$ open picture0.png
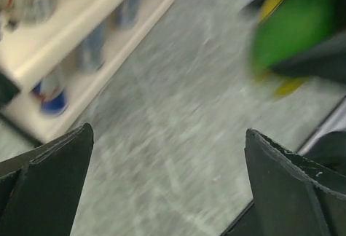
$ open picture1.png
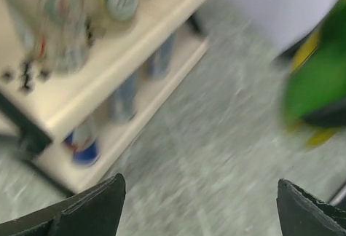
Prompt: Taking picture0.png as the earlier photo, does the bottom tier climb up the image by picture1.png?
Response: no

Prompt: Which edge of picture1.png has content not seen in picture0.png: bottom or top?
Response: top

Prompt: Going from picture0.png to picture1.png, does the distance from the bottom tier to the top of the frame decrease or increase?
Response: increase

